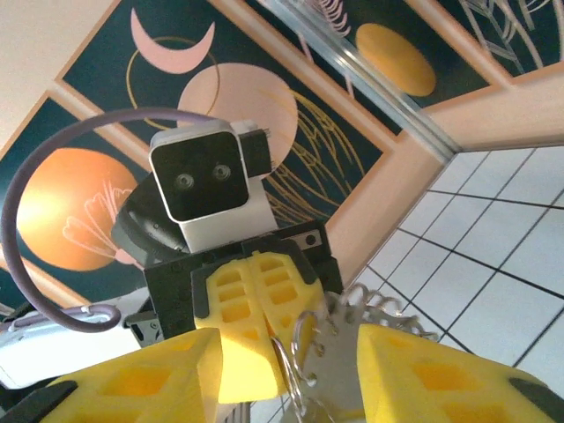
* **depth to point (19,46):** 67.1 cm
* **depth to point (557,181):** 44.1 cm
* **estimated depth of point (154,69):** 70.4 cm
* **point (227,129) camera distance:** 16.2 cm
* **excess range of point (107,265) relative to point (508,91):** 25.2 cm
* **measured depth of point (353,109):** 74.9 cm
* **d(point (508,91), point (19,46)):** 86.6 cm
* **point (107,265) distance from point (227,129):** 69.9 cm
